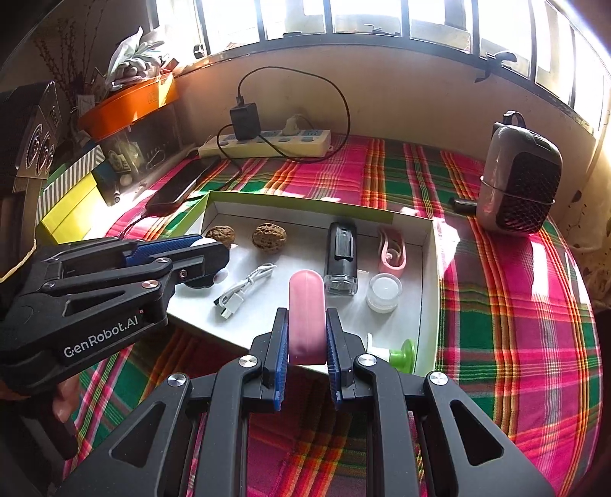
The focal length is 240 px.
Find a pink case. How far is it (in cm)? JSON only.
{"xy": [306, 289], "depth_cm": 11.5}
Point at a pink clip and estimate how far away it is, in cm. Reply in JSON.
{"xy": [391, 249], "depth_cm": 19.2}
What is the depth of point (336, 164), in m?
0.339
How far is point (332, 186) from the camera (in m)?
0.298
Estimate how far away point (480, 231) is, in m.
0.224
